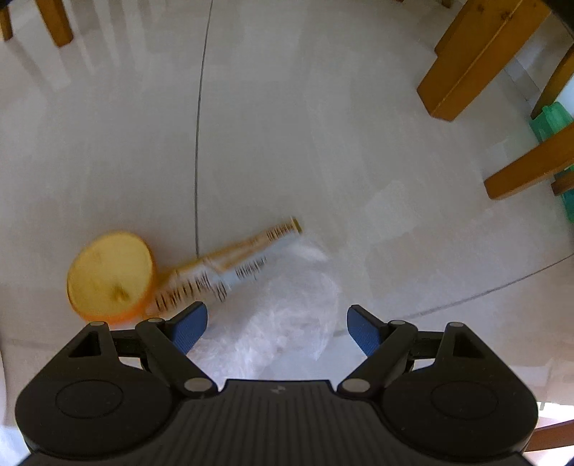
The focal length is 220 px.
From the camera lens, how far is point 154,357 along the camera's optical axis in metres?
0.06

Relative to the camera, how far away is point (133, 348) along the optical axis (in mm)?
70

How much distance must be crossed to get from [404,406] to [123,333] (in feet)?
0.36

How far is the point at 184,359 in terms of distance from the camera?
62mm

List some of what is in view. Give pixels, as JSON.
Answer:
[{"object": "orange cup", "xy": [111, 274]}, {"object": "printed wrapper strip", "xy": [230, 265]}, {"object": "crumpled clear plastic bag", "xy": [283, 323]}]

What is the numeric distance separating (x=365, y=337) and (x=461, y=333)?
51mm

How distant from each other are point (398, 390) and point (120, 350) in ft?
0.35

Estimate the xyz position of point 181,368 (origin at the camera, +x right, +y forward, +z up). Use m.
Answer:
(-0.034, 0.057, -0.044)

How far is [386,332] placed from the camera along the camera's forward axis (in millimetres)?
89

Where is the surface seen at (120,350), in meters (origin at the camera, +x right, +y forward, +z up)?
(-0.072, 0.066, -0.050)

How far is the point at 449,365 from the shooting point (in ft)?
0.17

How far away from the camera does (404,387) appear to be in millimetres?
48

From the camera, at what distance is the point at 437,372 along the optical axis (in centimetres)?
5.0

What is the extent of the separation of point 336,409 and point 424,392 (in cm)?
2.7

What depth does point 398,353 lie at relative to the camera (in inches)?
2.59
